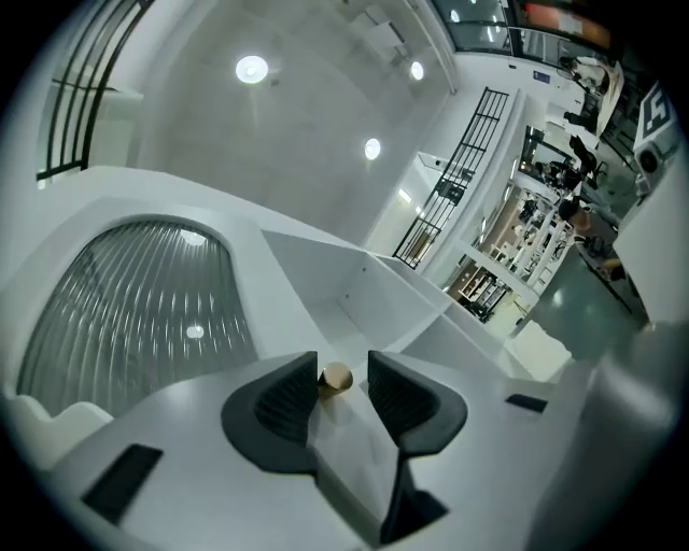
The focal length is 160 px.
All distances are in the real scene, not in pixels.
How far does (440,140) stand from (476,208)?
2.523 m

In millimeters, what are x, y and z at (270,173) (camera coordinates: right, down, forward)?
(-1616, -2239, 3127)

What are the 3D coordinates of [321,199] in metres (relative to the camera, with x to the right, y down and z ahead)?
(-0.603, -2.049, 4.232)

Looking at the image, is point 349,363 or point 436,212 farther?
point 436,212

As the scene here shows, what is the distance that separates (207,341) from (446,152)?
6086 millimetres

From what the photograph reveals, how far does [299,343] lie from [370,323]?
0.482 m

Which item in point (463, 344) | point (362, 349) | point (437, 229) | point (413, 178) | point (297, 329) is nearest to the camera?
point (297, 329)

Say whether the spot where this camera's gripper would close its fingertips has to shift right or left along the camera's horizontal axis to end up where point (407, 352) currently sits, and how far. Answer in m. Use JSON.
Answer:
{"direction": "right", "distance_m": 0.197}

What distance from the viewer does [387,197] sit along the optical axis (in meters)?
5.388

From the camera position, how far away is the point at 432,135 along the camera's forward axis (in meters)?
3.881

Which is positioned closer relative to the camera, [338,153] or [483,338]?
[483,338]

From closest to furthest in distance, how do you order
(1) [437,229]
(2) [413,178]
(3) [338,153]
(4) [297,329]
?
(4) [297,329] < (3) [338,153] < (1) [437,229] < (2) [413,178]

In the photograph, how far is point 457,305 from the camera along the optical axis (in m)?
0.619

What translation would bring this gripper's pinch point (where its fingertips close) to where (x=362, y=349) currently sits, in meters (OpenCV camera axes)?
(0.056, 0.201, 0.408)

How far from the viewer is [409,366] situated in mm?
82

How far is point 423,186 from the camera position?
548.0cm

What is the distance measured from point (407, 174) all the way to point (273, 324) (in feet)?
20.063

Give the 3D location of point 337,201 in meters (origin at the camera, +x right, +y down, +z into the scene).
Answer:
(-0.170, -2.119, 4.538)

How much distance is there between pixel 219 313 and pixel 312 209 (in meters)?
4.623

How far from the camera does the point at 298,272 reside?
17.97 inches

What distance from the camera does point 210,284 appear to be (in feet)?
0.423

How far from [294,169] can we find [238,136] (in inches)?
55.94

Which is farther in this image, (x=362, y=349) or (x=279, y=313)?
(x=362, y=349)

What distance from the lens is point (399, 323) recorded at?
0.502 metres

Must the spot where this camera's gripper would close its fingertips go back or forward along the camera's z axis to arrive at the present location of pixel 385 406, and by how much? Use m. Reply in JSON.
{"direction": "back", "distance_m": 0.023}

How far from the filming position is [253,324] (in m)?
0.122

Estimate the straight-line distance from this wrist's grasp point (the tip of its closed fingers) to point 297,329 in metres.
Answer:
0.060
